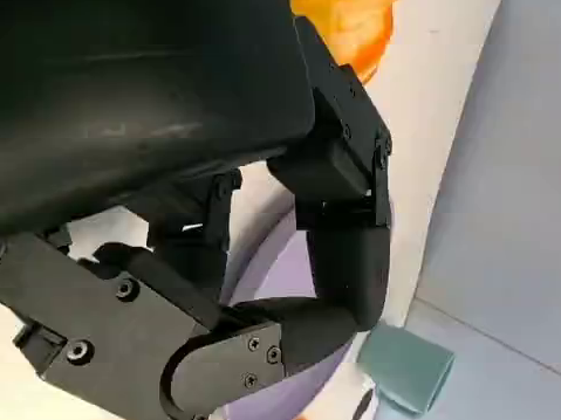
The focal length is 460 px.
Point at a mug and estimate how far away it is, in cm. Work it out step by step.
Position in the image: (406, 369)
Edge pixels: (385, 399), (417, 336)
Size in pixels = √((417 − 385)² + (399 − 336)²) = 71 px
Physical size ≈ 7.9 cm
Distance from the camera = focal length × physical size ÷ size in pixels = 460 × 7.9 ÷ 71 = 51.2 cm
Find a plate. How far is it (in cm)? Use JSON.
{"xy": [258, 408], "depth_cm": 32.4}
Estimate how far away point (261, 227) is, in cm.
26.5
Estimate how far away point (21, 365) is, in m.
0.18
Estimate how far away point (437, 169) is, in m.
0.51
